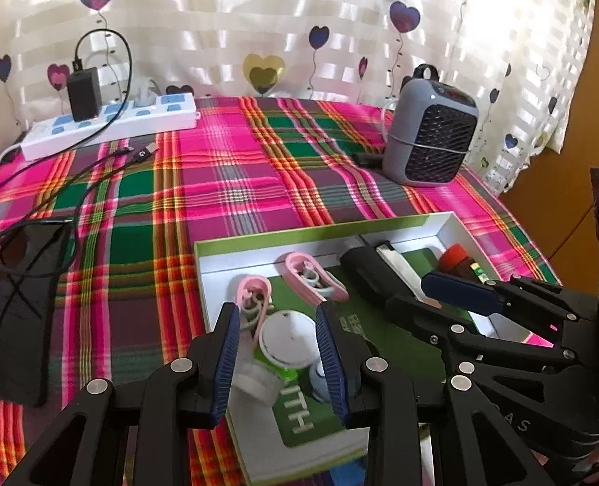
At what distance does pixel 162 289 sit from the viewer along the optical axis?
0.589 ft

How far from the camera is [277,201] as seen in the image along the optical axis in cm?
26.4

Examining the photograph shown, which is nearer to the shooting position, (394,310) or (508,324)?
(394,310)

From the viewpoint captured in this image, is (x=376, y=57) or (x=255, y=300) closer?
(x=255, y=300)

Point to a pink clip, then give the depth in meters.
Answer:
(253, 299), 0.177 meters

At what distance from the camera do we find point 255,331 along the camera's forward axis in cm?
16.0

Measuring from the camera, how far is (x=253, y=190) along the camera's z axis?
0.866ft

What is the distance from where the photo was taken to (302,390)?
155 mm

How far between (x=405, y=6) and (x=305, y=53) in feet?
0.747

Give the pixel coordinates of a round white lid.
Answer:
[288,339]

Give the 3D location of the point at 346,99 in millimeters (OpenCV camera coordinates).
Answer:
(95, -274, 496)

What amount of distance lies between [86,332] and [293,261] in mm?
155

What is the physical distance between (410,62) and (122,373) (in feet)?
2.084

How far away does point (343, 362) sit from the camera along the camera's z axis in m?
0.081

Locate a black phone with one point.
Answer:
[21, 310]

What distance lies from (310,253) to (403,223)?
88 mm

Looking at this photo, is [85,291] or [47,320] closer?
[47,320]

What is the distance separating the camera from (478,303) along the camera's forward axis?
15.0cm

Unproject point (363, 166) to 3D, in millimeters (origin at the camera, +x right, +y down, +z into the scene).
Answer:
(80, -94, 337)

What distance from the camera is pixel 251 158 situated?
1.008 ft
